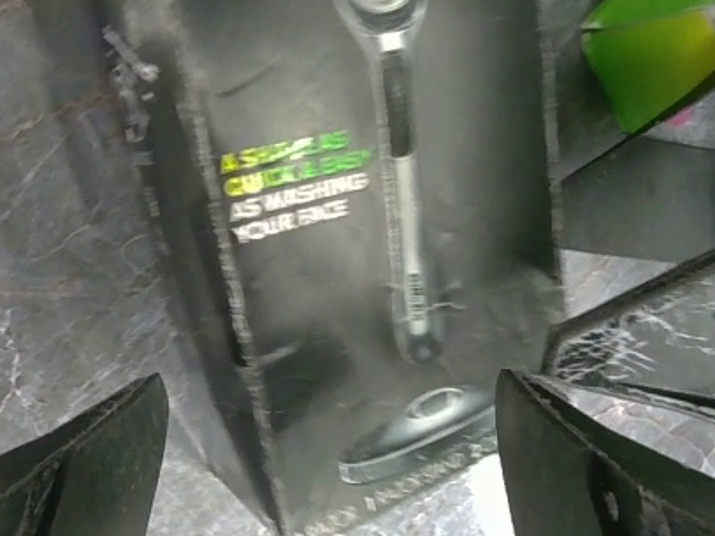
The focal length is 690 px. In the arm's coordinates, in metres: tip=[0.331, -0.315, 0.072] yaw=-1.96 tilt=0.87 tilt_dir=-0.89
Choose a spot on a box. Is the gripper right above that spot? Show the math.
Box: at (324, 55)
Spot straight below the gripper: (308, 380)
Offset right in the picture ≈ 0.002 m
Offset up in the picture ≈ 0.071 m
Picture right, in the arm's axes = (cos(yaw), sin(yaw)) = (cos(-1.96), sin(-1.96)) = (-0.379, -0.925)
Picture up, in the arm's axes = (-sin(yaw), cos(yaw)) = (0.925, -0.379)
Move = offset right * picture right + offset up * picture up = 0.002 * (-0.379, -0.925) + 0.071 * (0.925, -0.379) = (0.065, -0.029) m
Goal = tip + move = (0.331, -0.315) + (0.065, -0.029) = (0.396, -0.344) m
Length of the move = sqrt(0.065^2 + (-0.029)^2) = 0.071 m
Lined up (within 0.02 m)? 0.071 >= 0.02, so no
